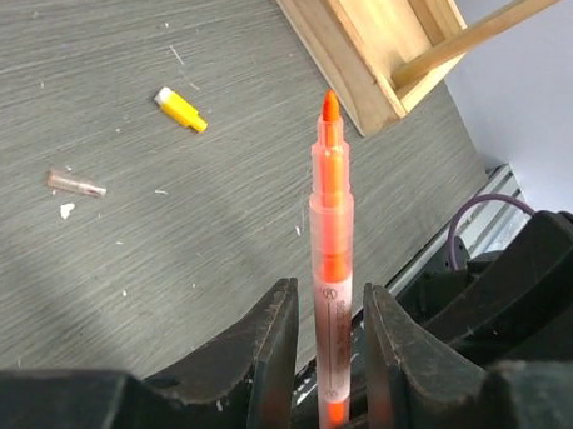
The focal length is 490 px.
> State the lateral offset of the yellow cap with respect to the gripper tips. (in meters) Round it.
Left: 0.12 metres
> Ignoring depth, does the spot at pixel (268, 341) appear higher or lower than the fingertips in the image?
Lower
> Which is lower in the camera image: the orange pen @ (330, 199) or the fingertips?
The fingertips
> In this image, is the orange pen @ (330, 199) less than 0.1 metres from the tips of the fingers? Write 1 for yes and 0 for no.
1
